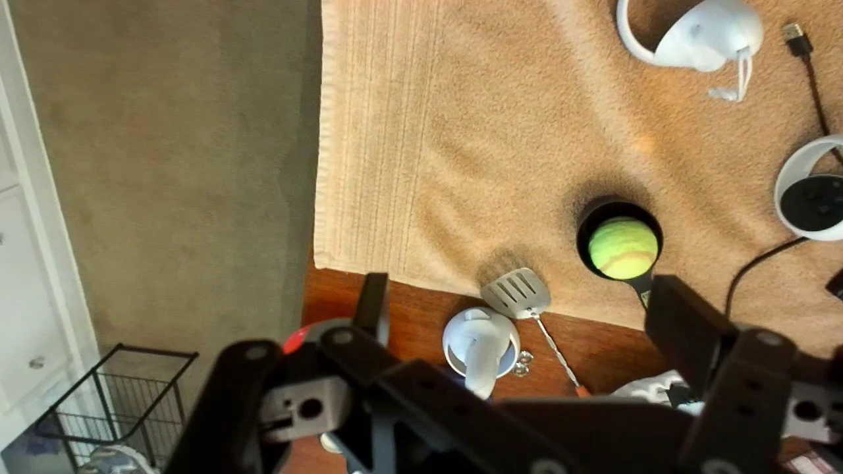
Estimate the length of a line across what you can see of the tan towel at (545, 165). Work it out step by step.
Real span ≈ 45.9 cm
Endpoints: (319, 165), (781, 165)
Apparent span = 781 - 319 = 462 px
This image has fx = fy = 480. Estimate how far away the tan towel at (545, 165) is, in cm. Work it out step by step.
Distance = focal length · real span / apparent span = 480 · 45.9 / 462 = 47.7 cm
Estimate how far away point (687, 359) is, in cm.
13.5
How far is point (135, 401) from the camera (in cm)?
185.7
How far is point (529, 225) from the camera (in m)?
0.52
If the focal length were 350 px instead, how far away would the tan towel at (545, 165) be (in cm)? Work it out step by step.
Distance = focal length · real span / apparent span = 350 · 45.9 / 462 = 34.8 cm
